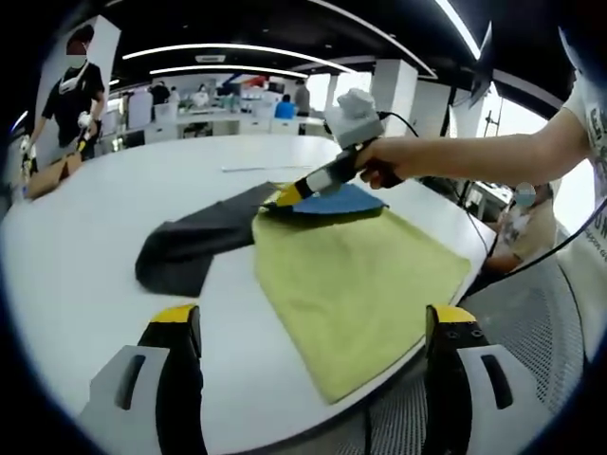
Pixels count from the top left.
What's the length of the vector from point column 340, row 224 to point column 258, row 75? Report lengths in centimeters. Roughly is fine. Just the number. 687
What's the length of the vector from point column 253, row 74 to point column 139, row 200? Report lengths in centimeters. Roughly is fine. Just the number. 673
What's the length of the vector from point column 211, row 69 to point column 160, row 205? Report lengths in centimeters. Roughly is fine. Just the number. 668
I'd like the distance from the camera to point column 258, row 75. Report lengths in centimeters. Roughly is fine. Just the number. 500
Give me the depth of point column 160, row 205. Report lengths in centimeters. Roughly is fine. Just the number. 33
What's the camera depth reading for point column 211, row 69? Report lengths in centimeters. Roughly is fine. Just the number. 420
